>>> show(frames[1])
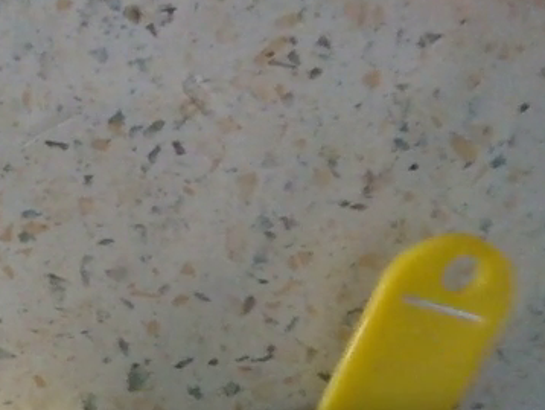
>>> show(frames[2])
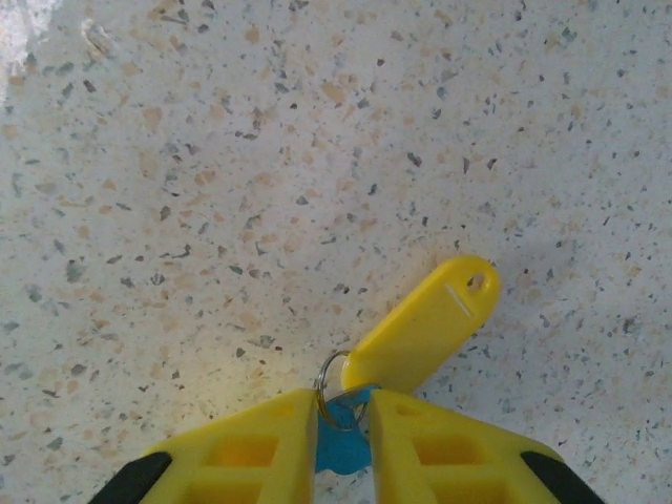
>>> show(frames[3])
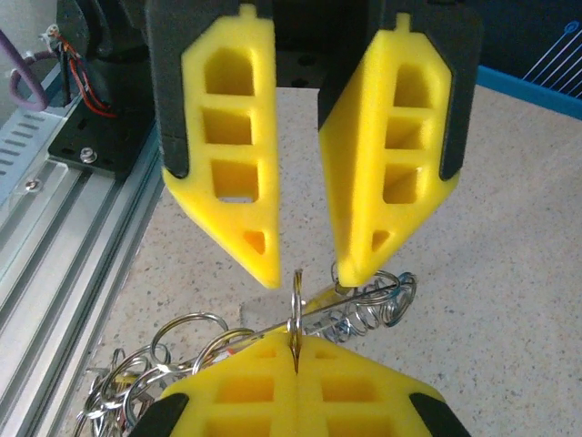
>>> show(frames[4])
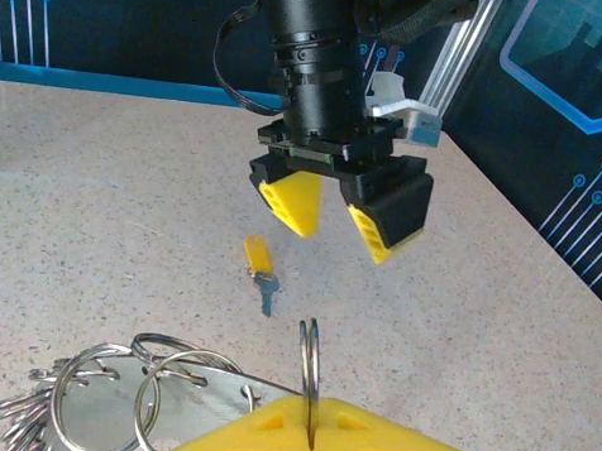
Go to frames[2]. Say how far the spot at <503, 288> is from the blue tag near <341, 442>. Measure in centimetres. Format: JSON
{"estimate_cm": 6}
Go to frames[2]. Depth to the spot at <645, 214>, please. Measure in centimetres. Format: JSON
{"estimate_cm": 12}
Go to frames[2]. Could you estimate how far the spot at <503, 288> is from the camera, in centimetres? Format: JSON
{"estimate_cm": 11}
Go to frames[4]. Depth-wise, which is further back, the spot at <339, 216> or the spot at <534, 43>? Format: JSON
{"estimate": "spot at <534, 43>"}
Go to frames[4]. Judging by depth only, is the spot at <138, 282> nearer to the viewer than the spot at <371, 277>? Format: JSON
{"estimate": true}
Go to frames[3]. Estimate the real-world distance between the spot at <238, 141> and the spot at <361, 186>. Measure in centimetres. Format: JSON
{"estimate_cm": 3}
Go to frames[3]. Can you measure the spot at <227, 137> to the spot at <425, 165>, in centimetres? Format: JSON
{"estimate_cm": 5}
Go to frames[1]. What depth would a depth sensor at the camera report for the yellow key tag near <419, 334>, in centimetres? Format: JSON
{"estimate_cm": 9}
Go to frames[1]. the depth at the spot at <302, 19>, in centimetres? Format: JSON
{"estimate_cm": 9}
